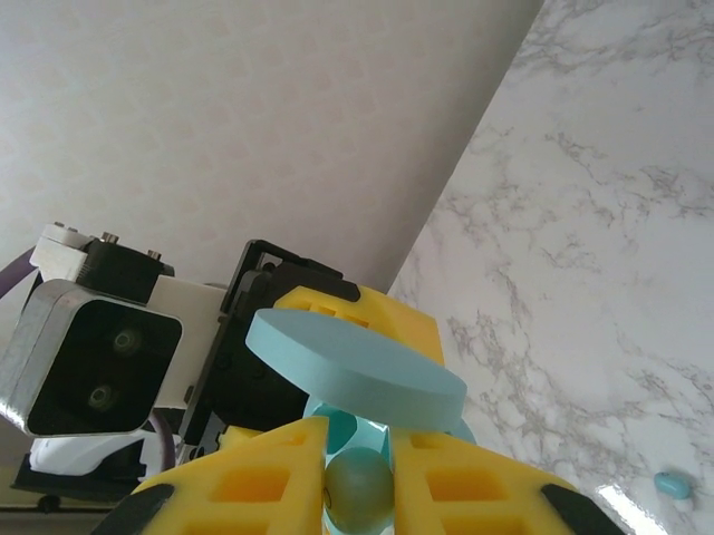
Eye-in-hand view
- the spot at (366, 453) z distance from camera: 9 cm
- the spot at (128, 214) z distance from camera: 60 cm
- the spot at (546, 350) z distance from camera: 45 cm
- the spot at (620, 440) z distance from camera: 37 cm
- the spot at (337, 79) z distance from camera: 62 cm
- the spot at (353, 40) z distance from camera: 60 cm
